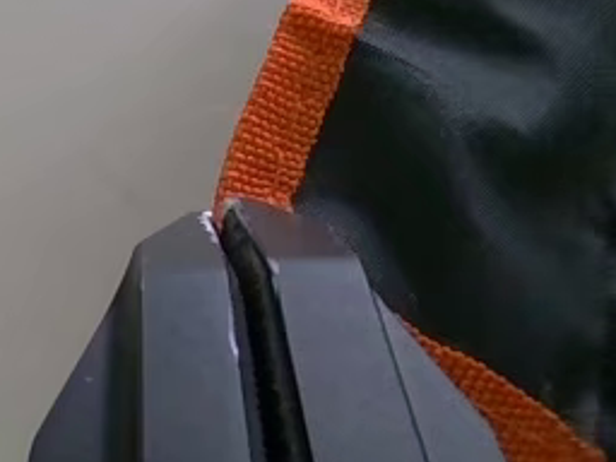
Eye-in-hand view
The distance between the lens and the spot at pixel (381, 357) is 0.070 meters.
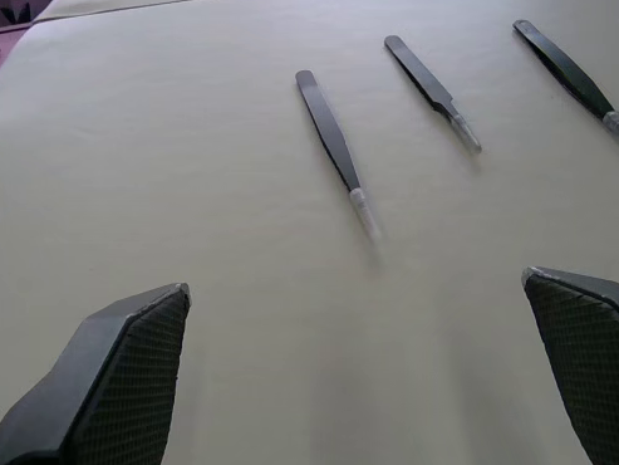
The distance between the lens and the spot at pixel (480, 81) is 0.205 meters.
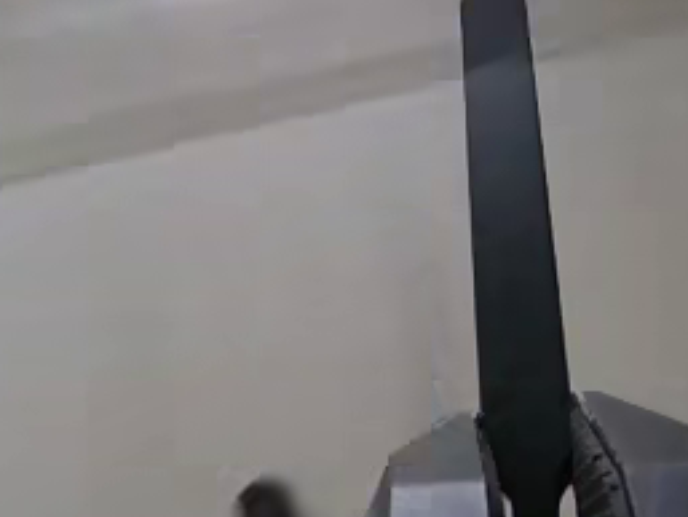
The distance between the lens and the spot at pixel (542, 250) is 0.105 meters.
